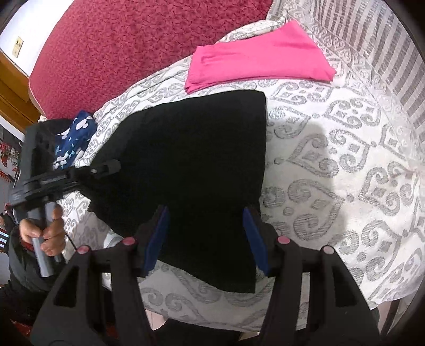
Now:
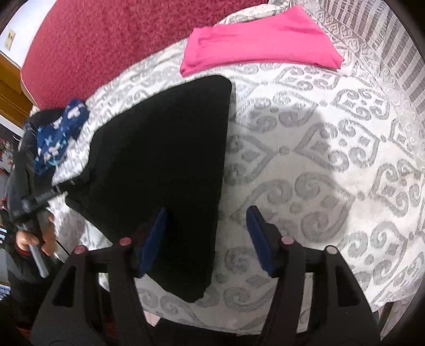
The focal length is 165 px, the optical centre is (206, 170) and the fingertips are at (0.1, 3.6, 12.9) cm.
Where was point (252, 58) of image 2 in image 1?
[251, 75]
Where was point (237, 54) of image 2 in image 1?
[237, 71]
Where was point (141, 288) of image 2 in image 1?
[147, 287]
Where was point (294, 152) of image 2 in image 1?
[287, 162]
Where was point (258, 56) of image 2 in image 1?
[256, 72]
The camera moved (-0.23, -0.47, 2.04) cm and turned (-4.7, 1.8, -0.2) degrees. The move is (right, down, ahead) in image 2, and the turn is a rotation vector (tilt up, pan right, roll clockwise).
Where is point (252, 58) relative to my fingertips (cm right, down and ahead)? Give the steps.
Match in image 1: (251, 75)
Lens distortion: too large to triangulate
Depth by eye ≈ 20.4 cm
Right of the camera ≈ 7.1 cm
Down from the camera ≈ -17.4 cm
Offset = (right, down, depth) − fingertips = (7.1, -17.4, 20.4) − (0.1, 3.6, 12.9) = (7.0, -21.0, 7.5) cm
Is that point where the fingertips would close? no
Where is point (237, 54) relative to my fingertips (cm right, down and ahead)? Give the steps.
Match in image 1: (237, 71)
Lens distortion: too large to triangulate
Depth by eye ≈ 21.2 cm
Right of the camera ≈ 5.0 cm
Down from the camera ≈ -18.6 cm
Offset = (right, down, depth) − fingertips = (5.0, -18.6, 21.2) − (0.1, 3.6, 12.9) = (4.9, -22.2, 8.3) cm
Is that point where the fingertips would close? no
